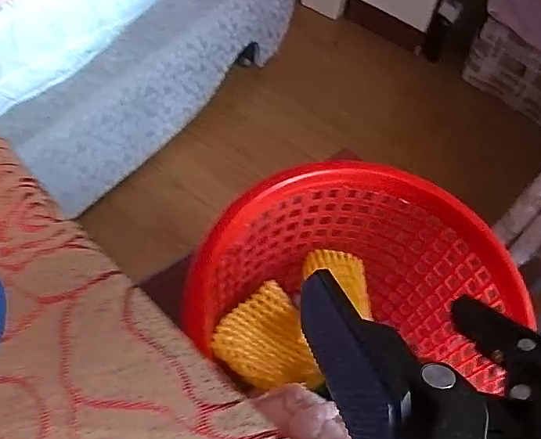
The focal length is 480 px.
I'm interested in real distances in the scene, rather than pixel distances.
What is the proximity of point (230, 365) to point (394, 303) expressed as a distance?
0.142 m

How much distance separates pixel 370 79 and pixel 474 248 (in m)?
1.116

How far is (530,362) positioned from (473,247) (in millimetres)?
159

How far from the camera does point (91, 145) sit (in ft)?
2.547

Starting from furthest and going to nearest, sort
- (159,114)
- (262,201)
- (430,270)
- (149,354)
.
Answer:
(159,114) > (430,270) > (262,201) > (149,354)

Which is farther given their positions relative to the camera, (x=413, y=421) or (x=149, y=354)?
(x=149, y=354)

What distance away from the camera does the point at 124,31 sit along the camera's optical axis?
2.645 feet

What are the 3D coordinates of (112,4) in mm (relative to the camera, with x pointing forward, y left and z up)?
(735, 260, 368)

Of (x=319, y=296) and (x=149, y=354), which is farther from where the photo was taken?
(x=149, y=354)

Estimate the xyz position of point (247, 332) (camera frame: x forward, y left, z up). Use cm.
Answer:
(30.3, 1.3, -7.2)

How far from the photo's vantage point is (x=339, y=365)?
9.9 centimetres

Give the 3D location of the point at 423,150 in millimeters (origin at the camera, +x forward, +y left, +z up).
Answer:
(1186, -395, 162)

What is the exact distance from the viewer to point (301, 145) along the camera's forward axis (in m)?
1.111

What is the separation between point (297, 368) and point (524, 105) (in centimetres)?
139.9

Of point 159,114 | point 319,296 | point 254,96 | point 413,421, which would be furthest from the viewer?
point 254,96

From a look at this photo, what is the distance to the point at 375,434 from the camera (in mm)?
81

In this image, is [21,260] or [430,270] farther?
[430,270]

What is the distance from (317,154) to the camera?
110.2 centimetres

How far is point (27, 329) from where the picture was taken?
156 millimetres

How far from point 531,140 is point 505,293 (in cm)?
125.7

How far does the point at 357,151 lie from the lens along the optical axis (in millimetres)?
1136

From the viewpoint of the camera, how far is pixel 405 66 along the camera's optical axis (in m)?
1.411
